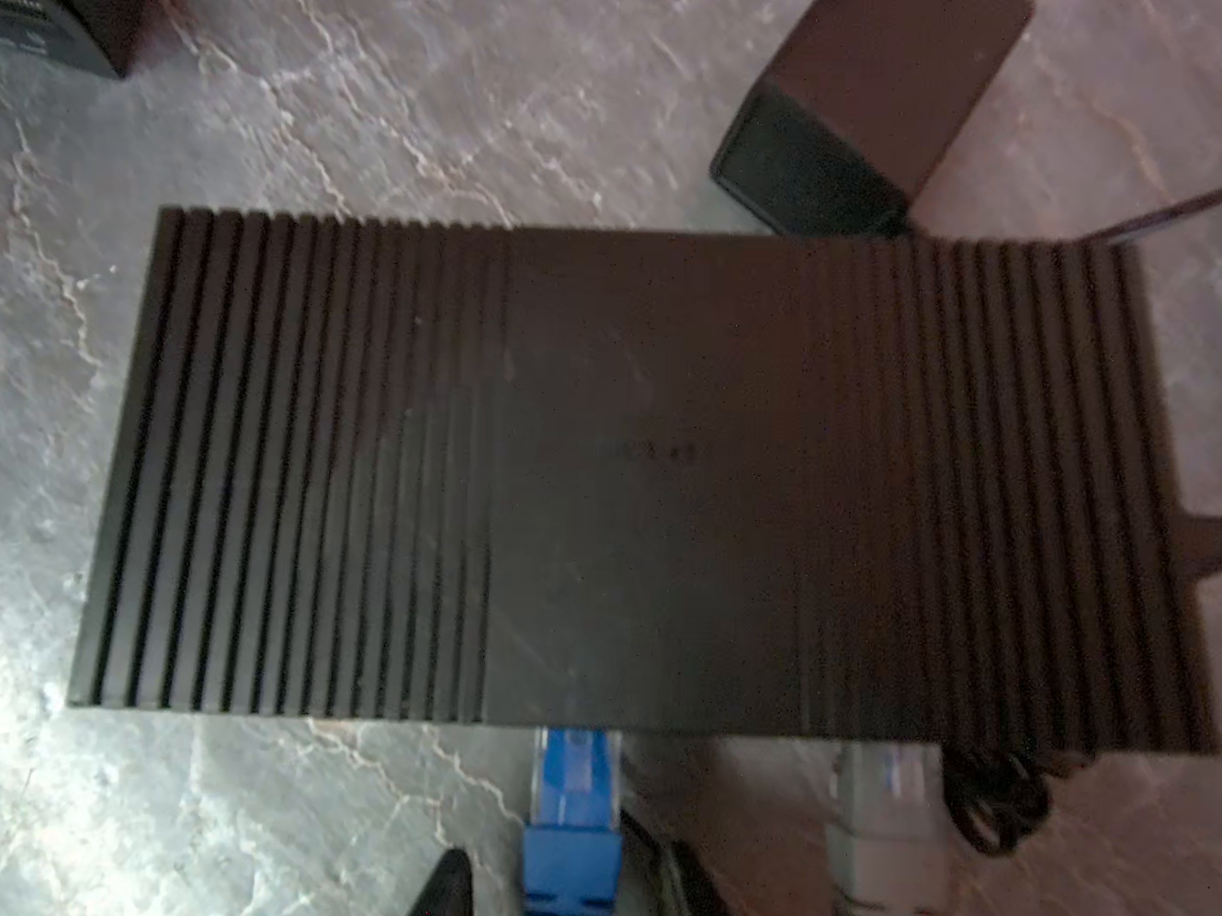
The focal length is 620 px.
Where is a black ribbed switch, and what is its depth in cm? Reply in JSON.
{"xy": [638, 479], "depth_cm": 8.8}
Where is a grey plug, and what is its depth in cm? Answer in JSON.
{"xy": [888, 860], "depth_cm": 8.2}
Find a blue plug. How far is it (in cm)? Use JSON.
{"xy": [569, 839], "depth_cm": 8.0}
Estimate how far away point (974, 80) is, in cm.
11.5
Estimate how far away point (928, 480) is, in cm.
8.6
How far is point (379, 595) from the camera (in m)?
0.08
